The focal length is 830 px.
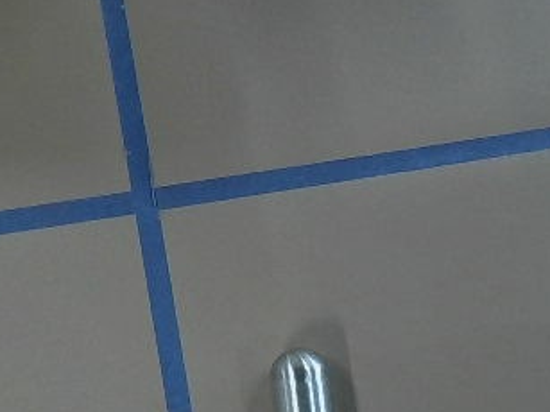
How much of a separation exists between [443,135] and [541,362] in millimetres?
110

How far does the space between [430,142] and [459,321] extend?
0.264 feet

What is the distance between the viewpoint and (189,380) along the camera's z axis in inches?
13.93

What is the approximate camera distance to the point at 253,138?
0.367 meters

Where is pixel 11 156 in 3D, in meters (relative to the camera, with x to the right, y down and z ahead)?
(-0.108, -0.020, 0.364)

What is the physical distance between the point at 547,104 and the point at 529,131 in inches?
0.59

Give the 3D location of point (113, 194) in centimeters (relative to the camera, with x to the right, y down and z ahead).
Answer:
(-6.7, -0.4, 36.3)

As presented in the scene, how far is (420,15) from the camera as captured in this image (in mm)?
374

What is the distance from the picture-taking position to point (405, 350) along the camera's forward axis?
0.356 meters

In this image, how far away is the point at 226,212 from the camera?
0.363 m

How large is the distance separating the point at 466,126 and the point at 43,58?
0.183 metres

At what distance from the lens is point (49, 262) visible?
0.359 meters

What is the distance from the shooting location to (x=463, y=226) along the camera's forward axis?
363mm

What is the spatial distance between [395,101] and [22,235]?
168 mm

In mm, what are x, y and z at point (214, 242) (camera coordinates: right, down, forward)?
(-26, 16, 361)

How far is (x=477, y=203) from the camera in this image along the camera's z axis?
364 millimetres

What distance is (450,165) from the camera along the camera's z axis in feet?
1.201

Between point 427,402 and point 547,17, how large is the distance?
18.2cm
